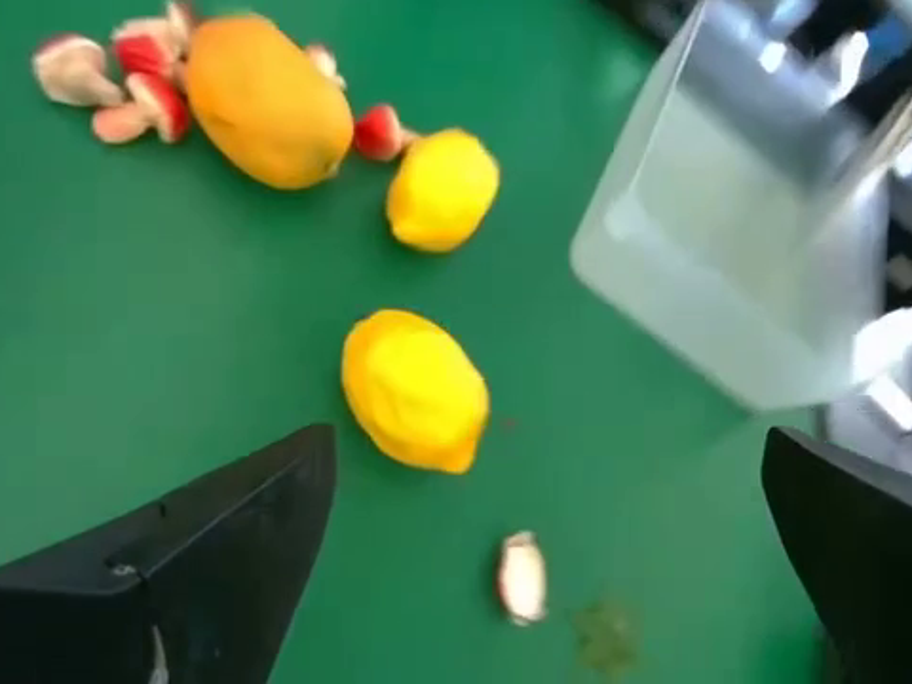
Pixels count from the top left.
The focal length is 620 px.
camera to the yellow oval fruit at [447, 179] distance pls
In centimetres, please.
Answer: 27.8 cm
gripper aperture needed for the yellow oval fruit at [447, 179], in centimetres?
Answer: 4.3 cm
